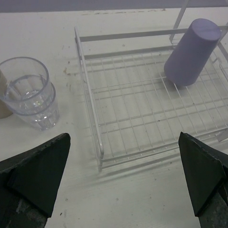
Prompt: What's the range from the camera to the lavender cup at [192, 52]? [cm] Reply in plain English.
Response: Looking through the camera, the lavender cup at [192, 52] is about 36.3 centimeters away.

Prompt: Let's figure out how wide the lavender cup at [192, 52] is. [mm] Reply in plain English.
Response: The breadth of the lavender cup at [192, 52] is about 71 millimeters.

